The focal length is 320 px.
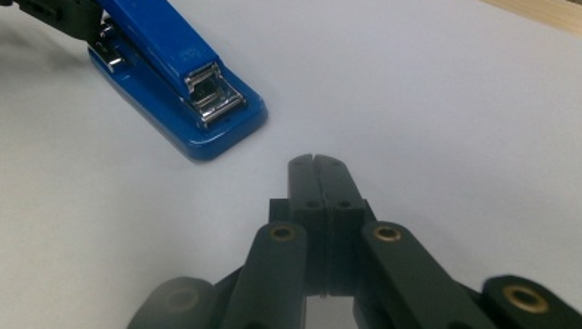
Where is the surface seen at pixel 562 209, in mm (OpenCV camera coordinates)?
(120, 20, 144)

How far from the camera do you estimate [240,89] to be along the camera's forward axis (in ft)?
0.576

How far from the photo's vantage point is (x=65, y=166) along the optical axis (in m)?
0.157

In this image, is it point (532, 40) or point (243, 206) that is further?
point (532, 40)

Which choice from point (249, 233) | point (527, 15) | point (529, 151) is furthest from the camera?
point (527, 15)

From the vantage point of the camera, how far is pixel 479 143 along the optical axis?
0.168 metres

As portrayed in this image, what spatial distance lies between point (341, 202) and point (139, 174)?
0.377 ft

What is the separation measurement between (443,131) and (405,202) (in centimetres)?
5.3

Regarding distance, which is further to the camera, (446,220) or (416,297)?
(446,220)

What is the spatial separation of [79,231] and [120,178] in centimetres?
2.9

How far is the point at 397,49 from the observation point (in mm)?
217

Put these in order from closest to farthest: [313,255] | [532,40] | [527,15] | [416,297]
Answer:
[416,297]
[313,255]
[532,40]
[527,15]

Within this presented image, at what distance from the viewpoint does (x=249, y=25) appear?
9.23 inches

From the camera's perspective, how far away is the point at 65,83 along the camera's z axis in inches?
7.70

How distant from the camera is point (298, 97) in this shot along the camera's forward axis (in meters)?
0.188

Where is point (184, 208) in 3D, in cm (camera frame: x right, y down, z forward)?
(-4.8, 2.0, 14.4)

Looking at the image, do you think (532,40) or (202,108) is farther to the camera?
(532,40)

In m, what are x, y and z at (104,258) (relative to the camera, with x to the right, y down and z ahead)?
(-0.076, 0.039, 0.130)

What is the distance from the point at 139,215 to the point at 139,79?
8.1cm

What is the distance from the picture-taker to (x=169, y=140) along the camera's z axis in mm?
165

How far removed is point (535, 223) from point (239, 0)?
0.245 m

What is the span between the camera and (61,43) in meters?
0.222

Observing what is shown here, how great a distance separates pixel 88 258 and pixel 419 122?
0.172 m
